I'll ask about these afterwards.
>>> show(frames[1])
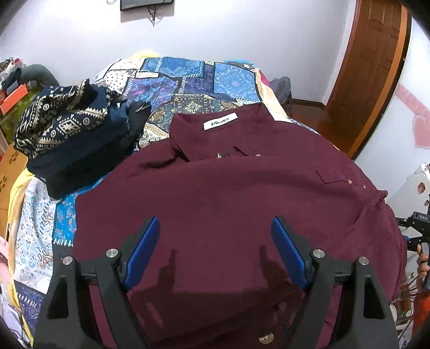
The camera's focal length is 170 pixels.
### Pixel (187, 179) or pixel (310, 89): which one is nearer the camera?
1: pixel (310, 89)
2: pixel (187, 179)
2

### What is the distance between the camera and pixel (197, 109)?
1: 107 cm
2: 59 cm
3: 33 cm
3

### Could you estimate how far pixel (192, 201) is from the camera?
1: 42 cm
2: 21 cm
2

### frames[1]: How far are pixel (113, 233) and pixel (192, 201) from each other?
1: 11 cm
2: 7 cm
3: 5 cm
1

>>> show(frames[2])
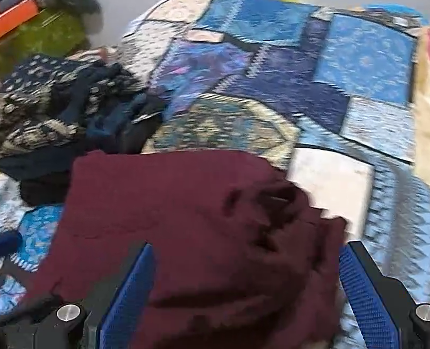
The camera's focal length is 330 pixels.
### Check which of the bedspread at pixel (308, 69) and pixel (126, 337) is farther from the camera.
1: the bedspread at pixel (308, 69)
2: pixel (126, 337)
1

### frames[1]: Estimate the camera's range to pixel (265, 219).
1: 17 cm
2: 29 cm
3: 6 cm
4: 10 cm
1

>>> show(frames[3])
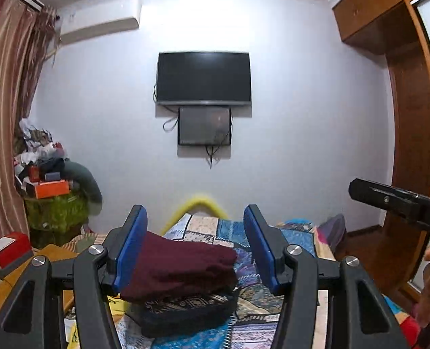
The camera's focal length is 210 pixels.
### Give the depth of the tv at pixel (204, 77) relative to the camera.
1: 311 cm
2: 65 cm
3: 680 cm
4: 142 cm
4

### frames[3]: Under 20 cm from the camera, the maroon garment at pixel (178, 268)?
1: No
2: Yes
1

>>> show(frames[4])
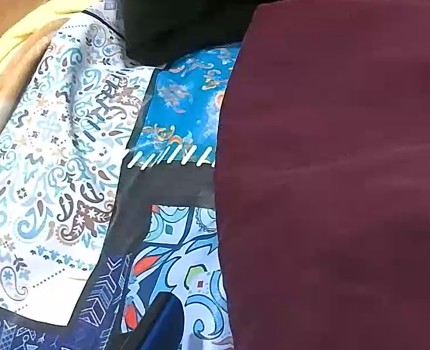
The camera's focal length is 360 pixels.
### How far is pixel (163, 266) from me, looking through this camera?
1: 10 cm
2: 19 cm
2

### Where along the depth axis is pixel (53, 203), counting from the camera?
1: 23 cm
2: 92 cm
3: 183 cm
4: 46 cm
1

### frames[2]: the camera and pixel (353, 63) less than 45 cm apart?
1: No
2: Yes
1

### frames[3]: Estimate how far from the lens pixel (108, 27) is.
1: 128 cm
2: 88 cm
1

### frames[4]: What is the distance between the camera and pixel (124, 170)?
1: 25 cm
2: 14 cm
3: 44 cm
1

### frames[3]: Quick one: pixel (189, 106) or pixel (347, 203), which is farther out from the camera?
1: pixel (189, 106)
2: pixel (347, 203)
2

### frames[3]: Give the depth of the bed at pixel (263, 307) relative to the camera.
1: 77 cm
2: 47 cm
2

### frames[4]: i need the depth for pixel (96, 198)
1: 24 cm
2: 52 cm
1

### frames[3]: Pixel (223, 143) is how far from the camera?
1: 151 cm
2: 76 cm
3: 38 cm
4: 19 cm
1

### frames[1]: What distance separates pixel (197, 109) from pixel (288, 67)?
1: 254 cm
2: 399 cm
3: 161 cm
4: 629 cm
3

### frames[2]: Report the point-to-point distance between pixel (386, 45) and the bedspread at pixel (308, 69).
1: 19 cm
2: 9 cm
1

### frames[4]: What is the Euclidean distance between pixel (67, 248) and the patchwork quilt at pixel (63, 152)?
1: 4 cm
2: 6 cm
2

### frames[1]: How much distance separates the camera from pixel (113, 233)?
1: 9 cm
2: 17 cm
2

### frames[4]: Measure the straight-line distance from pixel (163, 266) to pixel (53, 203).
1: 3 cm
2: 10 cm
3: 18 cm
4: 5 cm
2

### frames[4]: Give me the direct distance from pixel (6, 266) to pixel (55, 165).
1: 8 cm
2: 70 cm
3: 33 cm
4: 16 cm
1

